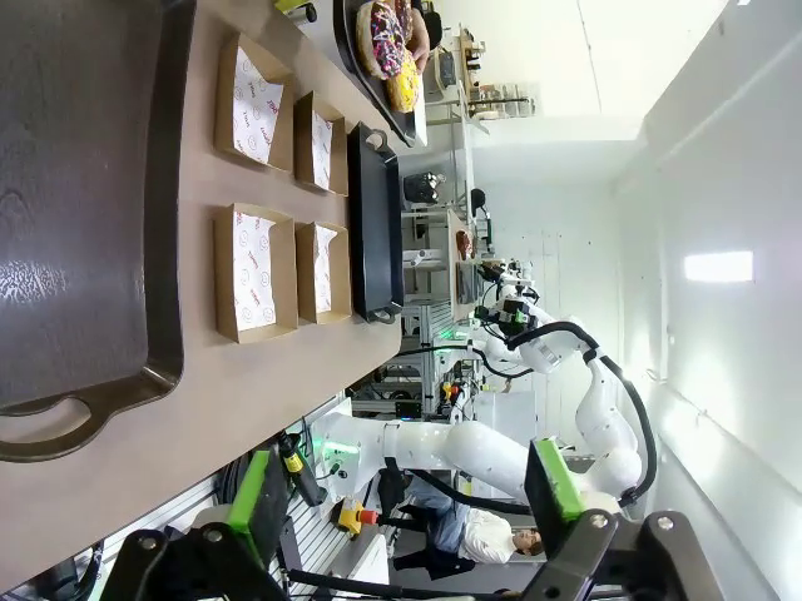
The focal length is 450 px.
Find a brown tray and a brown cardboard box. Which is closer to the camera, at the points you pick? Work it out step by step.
Brown tray: pixel (93, 69), depth: about 26.1 cm
Brown cardboard box: pixel (282, 276), depth: about 56.4 cm
Comparison: 26.1 < 56.4
Closer: brown tray
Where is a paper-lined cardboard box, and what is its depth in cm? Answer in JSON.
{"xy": [255, 84], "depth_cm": 50.3}
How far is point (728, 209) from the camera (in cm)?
234.5
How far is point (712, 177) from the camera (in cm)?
251.1
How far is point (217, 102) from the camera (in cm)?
43.2
